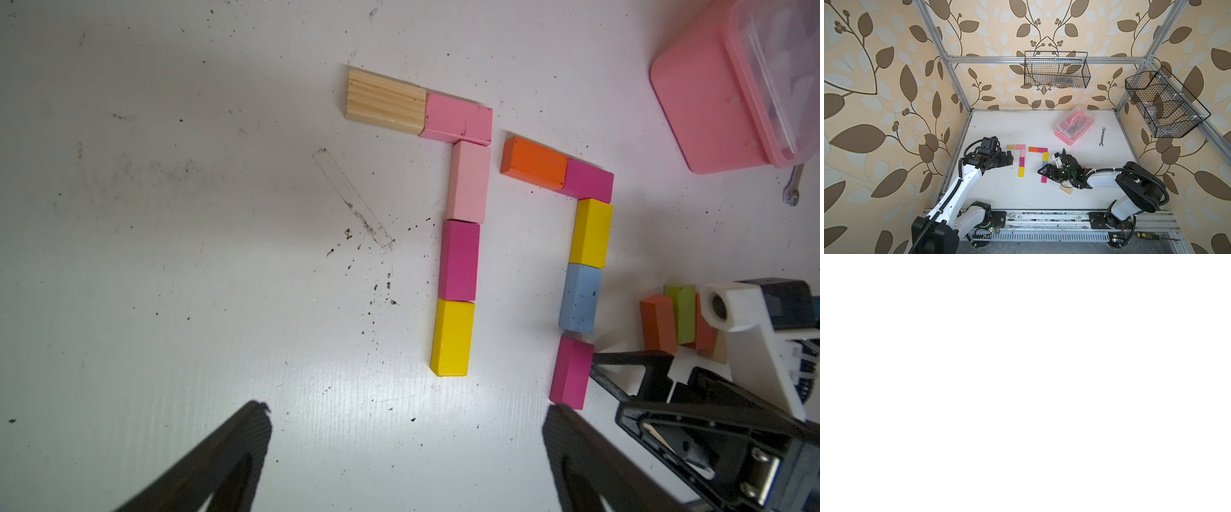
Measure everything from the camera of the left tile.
**Question:** Give the true size of the pink block at (460,120) along its longest axis. (Unit: inches)
**Answer:** 2.3 inches

**Question:** Determine the distance from the grained plain-wood block at (385,107) to the glossy yellow block at (590,233). (Unit: inches)
**Answer:** 8.6 inches

**Question:** Work out how far the glossy yellow block at (590,233) is from the camera's viewpoint. (Unit: inches)
**Answer:** 10.8 inches

**Question:** For the log: distance between the orange block at (535,162) and the pink block at (460,120)? (Unit: inches)
**Answer:** 3.1 inches

